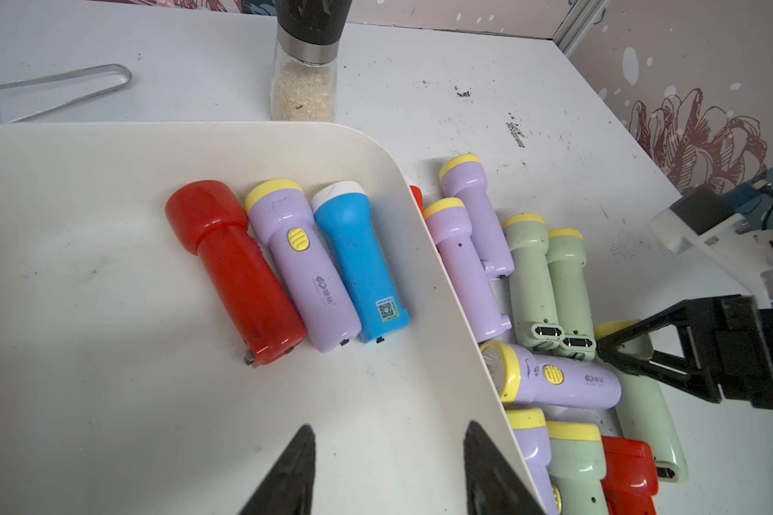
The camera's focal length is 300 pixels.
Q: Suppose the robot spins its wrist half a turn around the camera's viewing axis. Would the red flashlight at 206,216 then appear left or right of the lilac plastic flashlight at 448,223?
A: right
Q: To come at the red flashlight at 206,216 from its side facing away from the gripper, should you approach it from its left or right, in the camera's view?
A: left
